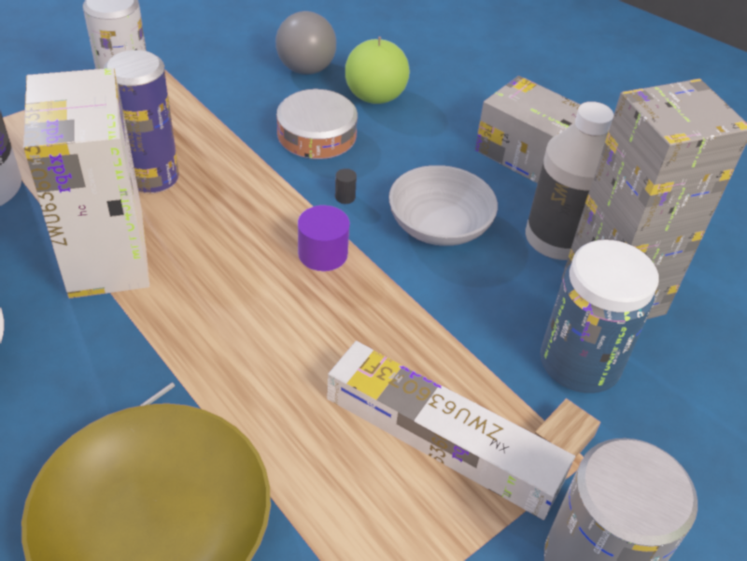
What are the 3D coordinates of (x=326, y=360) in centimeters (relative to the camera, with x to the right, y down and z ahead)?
(-4.0, 6.7, 71.3)

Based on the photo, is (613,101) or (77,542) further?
(613,101)

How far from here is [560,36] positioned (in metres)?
1.096

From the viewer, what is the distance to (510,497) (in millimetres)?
629

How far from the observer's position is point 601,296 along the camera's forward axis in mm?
623

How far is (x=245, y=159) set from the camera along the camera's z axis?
2.913 feet

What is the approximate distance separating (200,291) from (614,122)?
14.97 inches

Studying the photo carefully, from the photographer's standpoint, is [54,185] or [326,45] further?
[326,45]

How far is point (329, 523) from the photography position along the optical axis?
61.2 cm

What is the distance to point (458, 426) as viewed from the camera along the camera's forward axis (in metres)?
0.633

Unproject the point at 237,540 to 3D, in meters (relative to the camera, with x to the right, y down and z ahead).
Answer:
(-0.094, 0.180, 0.585)

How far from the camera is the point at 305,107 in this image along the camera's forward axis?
90.0 centimetres

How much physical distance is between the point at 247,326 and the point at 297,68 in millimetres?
372

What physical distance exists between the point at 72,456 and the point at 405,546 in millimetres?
248

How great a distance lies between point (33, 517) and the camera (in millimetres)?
575

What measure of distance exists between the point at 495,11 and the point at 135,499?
2.639ft
